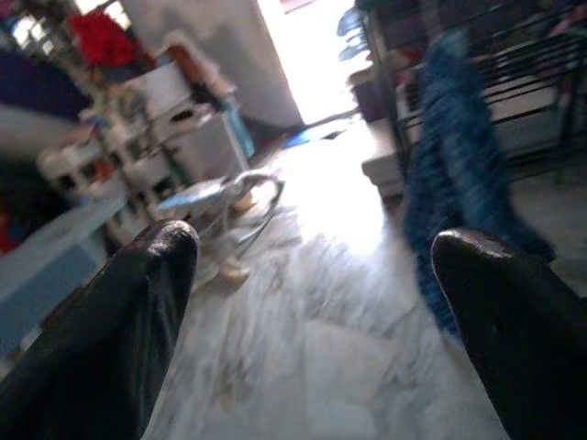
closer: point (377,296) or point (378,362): point (378,362)
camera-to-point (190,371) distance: 1.066 m
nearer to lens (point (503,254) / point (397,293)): point (503,254)
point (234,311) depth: 1.229 m
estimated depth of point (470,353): 0.087 m
